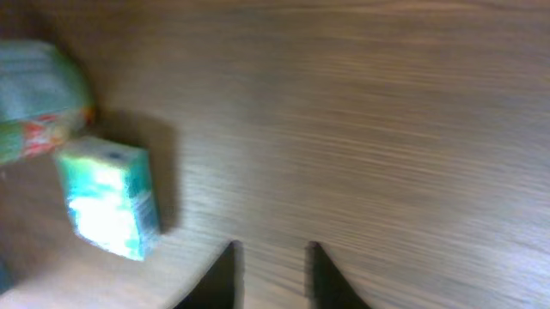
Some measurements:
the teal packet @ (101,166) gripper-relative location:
Left 3.8 inches, up 0.0 inches, forward 2.6 inches
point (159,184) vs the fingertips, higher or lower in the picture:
Higher
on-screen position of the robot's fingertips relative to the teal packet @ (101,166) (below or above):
Below
